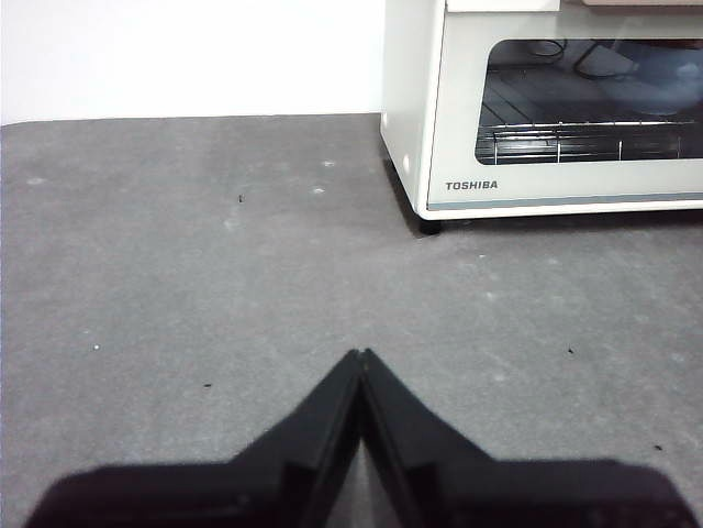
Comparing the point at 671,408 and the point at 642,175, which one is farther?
the point at 642,175

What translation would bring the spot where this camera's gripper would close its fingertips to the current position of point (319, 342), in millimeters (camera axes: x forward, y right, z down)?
(189, -27, 19)

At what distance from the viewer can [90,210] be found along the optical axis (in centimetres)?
45.4

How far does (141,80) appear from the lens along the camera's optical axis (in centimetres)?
65.1

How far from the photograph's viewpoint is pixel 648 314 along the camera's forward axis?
1.122ft

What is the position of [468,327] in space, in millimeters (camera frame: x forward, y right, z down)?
(328, 71, 41)

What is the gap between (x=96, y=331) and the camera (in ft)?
1.04

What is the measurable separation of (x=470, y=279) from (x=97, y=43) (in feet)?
1.83

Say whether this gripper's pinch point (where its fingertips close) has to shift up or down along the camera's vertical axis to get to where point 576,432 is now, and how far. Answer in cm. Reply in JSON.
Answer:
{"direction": "down", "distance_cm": 5.7}

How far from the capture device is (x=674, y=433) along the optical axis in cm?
25.9

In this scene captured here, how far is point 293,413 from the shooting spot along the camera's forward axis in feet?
0.31

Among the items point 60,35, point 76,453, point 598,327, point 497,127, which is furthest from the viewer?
point 60,35

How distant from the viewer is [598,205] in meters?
0.41

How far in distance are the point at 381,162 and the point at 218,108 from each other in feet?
0.87

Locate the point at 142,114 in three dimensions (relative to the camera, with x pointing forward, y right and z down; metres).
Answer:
(0.675, -0.293, -0.202)

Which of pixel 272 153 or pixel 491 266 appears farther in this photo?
pixel 272 153

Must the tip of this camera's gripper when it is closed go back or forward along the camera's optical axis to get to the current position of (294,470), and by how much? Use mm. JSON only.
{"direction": "back", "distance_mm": 60}

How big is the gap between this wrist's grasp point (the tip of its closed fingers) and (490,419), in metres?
0.17

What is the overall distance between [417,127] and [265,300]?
0.17 meters

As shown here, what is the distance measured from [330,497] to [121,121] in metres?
0.70

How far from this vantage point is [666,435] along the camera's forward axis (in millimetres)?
258

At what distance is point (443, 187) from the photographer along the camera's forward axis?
393mm

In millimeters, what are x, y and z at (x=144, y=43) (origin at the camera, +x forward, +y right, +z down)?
(628, -270, -277)

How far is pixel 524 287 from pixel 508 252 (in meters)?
0.05

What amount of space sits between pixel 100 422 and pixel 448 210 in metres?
0.28

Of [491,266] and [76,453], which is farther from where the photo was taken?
[491,266]

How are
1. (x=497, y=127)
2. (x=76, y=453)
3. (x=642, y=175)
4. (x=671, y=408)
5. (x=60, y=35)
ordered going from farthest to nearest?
1. (x=60, y=35)
2. (x=642, y=175)
3. (x=497, y=127)
4. (x=671, y=408)
5. (x=76, y=453)
